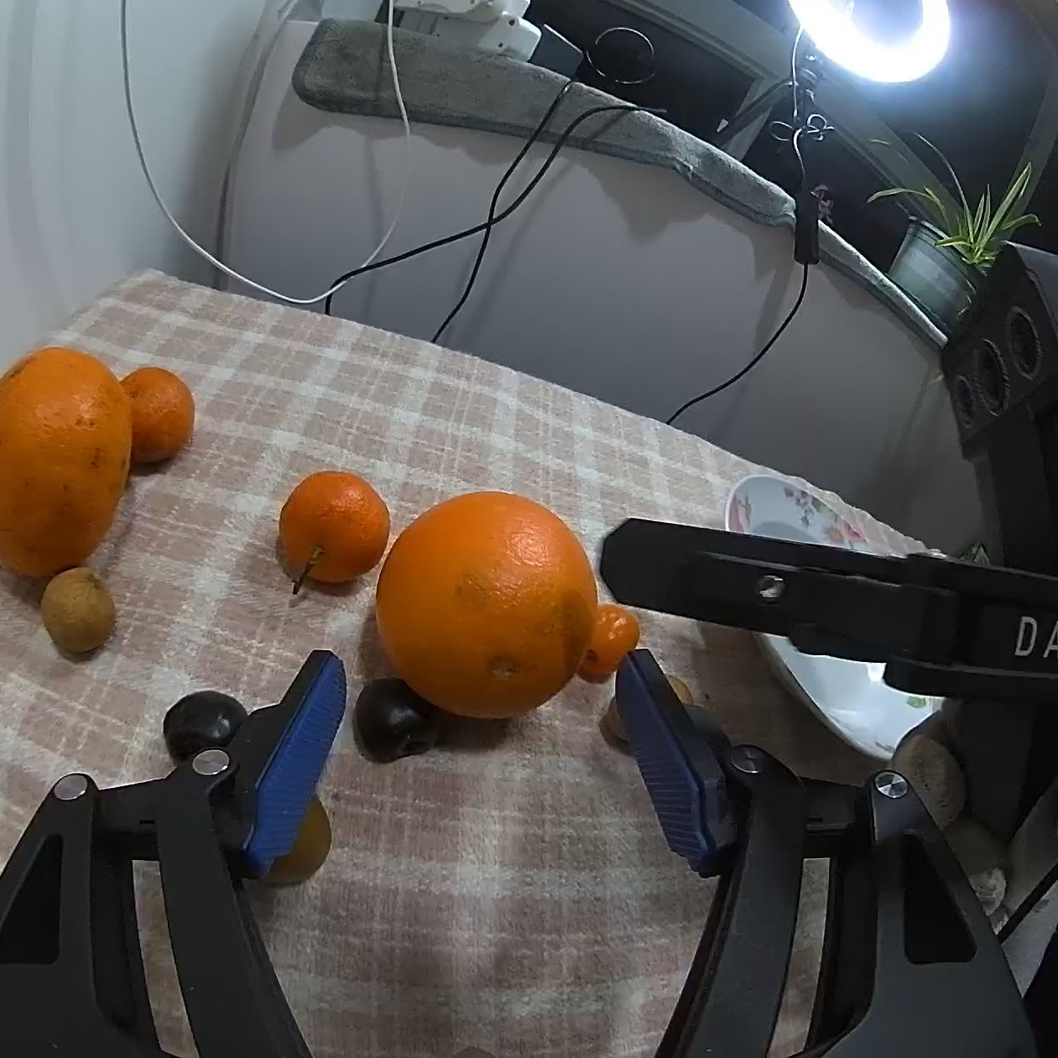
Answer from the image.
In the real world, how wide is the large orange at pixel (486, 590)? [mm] About 57 mm, judging by the image.
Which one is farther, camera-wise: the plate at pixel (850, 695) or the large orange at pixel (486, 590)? the plate
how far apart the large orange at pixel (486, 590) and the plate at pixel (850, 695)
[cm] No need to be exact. 23 cm or so.
